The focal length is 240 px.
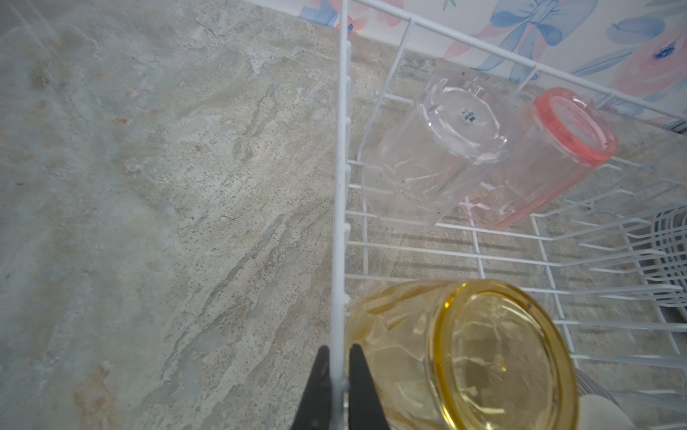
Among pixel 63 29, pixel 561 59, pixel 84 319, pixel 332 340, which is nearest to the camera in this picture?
pixel 332 340

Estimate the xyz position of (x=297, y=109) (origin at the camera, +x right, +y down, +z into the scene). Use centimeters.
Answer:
(-4.4, -11.2, 25.9)

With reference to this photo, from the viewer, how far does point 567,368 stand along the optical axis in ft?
0.32

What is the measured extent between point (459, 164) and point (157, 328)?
0.22m

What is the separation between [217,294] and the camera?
0.582 ft

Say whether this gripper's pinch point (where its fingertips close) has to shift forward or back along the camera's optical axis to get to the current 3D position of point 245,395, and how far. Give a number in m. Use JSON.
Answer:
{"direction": "forward", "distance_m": 0.067}

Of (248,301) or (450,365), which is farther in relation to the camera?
(248,301)

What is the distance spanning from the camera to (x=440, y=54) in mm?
388

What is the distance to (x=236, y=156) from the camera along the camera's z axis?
0.724 ft

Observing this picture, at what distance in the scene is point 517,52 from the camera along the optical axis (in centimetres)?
39.0

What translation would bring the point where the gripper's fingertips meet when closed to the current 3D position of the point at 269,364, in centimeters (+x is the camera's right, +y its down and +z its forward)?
(-4.7, 4.4, 7.6)

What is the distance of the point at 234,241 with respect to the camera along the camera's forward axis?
0.19m

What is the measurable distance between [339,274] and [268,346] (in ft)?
0.40

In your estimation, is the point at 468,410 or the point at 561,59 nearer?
the point at 468,410

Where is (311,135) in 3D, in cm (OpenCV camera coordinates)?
(-2.7, -8.3, 25.1)

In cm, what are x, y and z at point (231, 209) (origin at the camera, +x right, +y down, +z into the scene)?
(-8.9, -0.9, 20.2)

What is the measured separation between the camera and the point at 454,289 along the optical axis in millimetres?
101

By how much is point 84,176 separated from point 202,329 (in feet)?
0.47

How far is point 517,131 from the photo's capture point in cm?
15.6

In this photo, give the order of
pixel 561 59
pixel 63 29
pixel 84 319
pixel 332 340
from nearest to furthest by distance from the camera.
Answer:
pixel 332 340 → pixel 84 319 → pixel 63 29 → pixel 561 59

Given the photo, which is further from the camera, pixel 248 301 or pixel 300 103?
pixel 300 103

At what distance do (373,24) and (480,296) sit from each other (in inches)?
15.26

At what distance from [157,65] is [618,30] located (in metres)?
0.63

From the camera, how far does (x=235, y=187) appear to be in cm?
21.0

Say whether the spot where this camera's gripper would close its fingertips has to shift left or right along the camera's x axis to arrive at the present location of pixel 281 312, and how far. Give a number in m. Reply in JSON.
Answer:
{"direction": "left", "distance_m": 0.042}

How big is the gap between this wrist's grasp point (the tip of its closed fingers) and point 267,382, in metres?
0.10

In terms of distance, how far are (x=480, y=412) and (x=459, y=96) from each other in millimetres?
156
